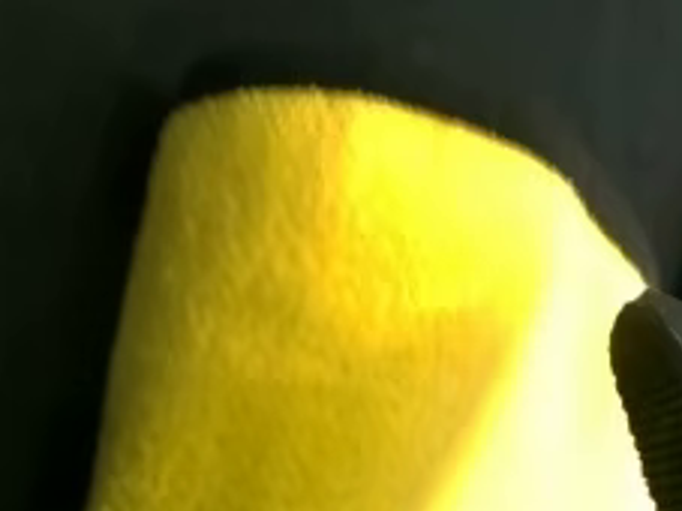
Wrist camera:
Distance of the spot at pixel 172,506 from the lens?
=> around 133 millimeters
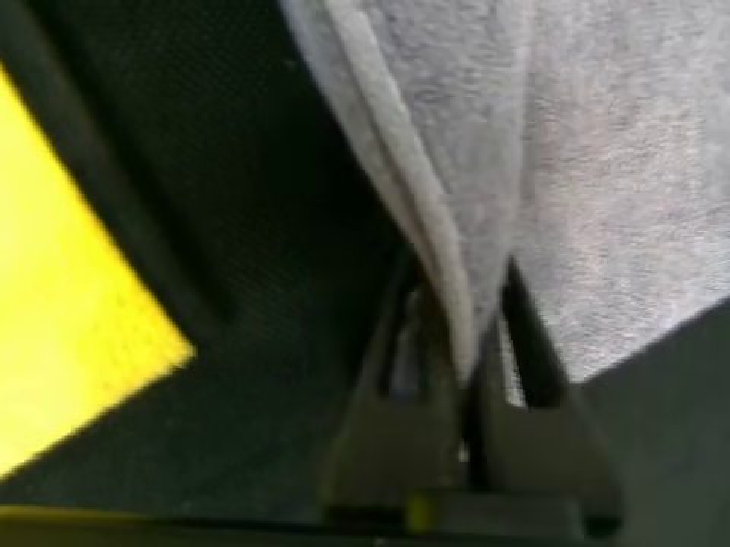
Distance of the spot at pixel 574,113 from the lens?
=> around 130 millimeters
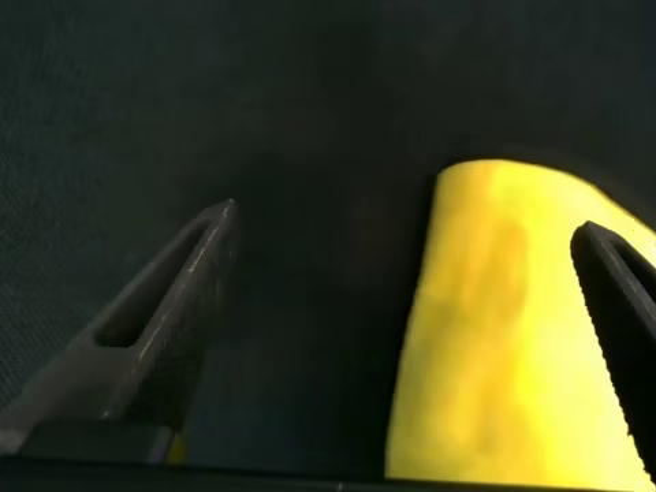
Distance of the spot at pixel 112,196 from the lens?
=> around 177 millimeters
